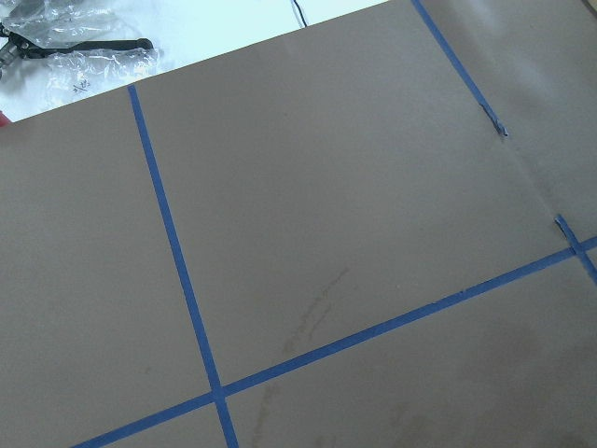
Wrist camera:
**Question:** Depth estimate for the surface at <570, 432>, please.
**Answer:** That's 39.6 cm.

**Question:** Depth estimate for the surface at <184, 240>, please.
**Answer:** That's 48.2 cm.

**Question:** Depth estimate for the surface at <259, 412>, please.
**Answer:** That's 41.5 cm.

